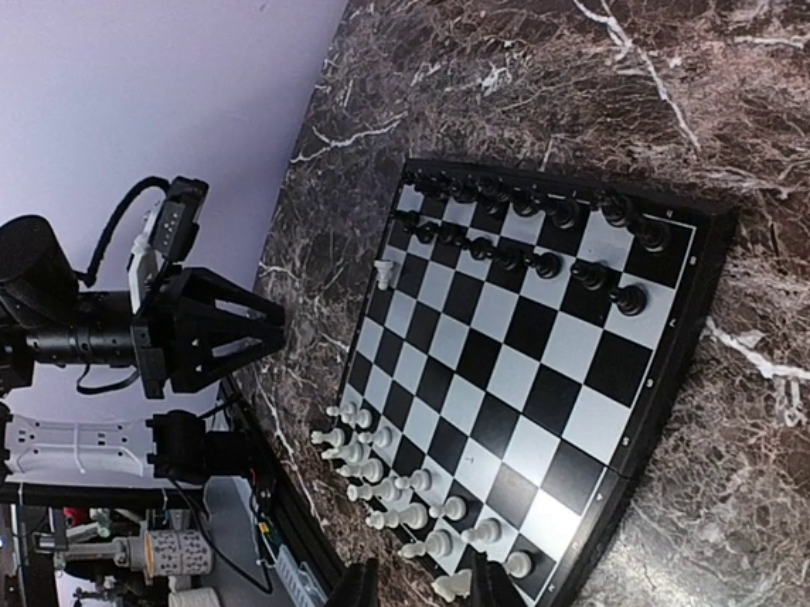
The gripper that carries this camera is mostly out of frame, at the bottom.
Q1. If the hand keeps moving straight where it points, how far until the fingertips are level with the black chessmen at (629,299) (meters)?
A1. 0.147 m

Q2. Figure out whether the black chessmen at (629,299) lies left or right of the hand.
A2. right

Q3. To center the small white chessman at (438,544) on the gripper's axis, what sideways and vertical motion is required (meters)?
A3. right 0.009 m and down 0.171 m

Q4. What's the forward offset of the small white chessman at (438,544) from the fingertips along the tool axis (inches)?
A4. 6.1 in

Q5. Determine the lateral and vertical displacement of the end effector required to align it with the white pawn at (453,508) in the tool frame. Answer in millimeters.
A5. right 19 mm and down 145 mm

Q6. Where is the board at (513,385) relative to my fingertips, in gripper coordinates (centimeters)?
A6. right 5.3 cm, down 6.3 cm and forward 18.4 cm

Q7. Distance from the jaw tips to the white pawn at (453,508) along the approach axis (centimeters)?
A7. 16.3 cm

